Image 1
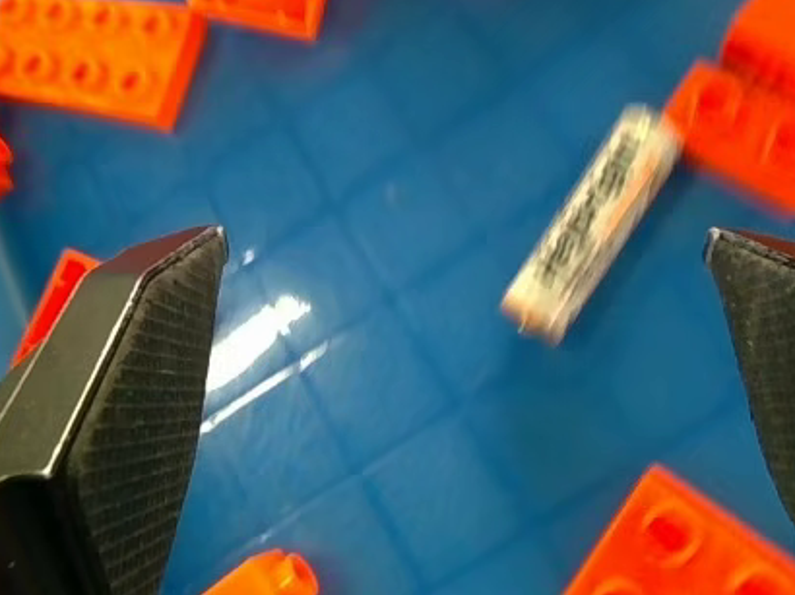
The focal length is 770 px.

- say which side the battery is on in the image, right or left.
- right
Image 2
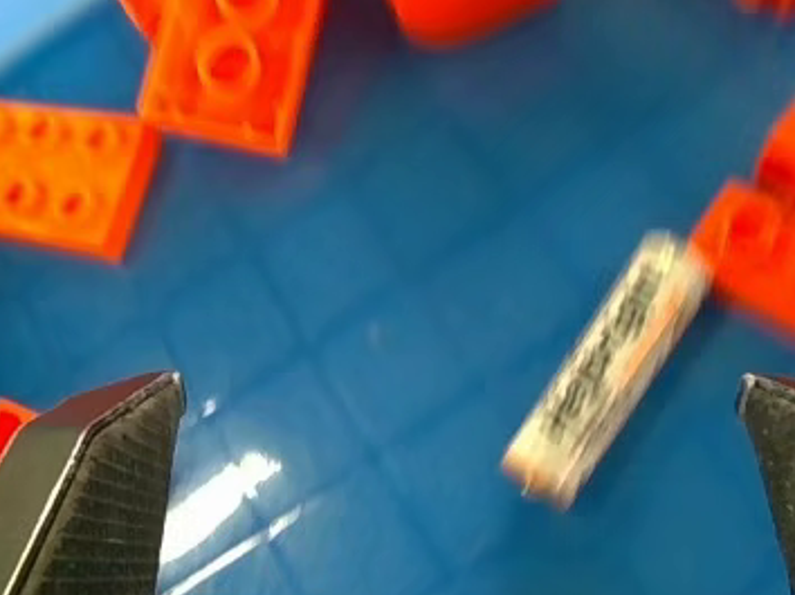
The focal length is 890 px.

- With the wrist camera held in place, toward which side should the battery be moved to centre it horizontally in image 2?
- left
